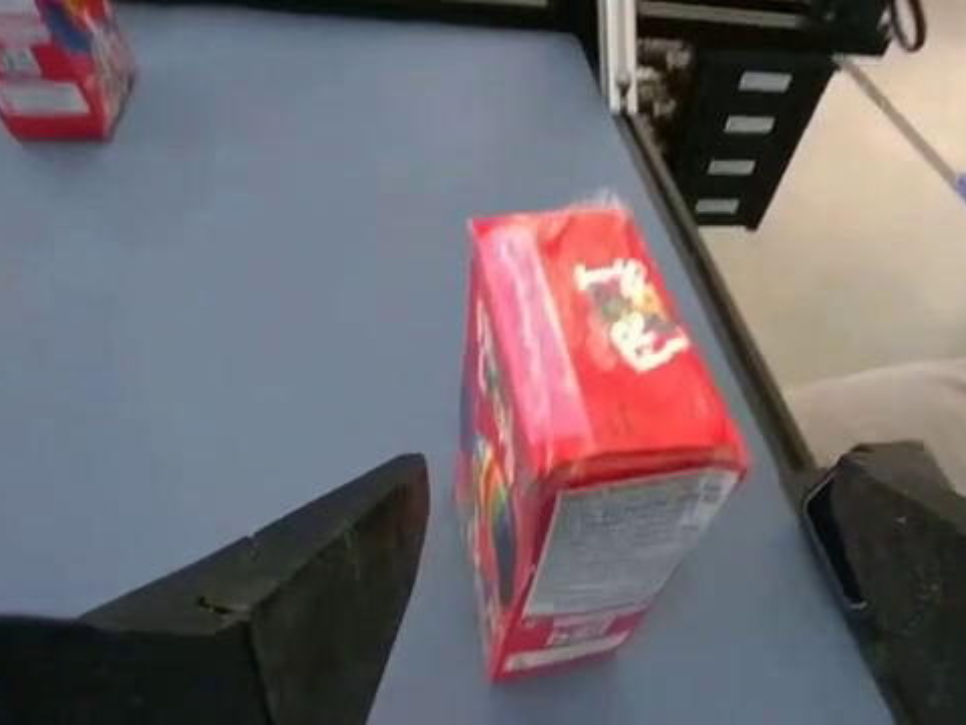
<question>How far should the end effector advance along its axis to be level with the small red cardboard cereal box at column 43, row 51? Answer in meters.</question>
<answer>0.218 m.</answer>
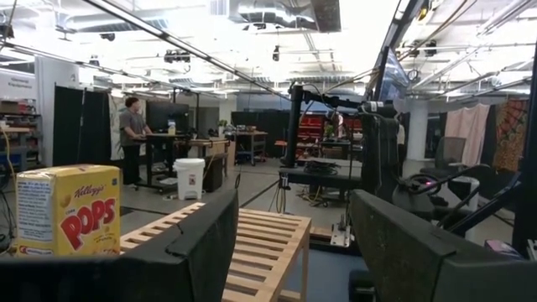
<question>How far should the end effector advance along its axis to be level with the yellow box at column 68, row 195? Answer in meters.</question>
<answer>0.109 m.</answer>
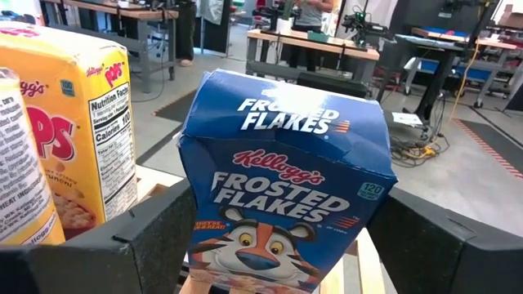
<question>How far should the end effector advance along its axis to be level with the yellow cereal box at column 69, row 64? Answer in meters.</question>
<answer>0.027 m.</answer>
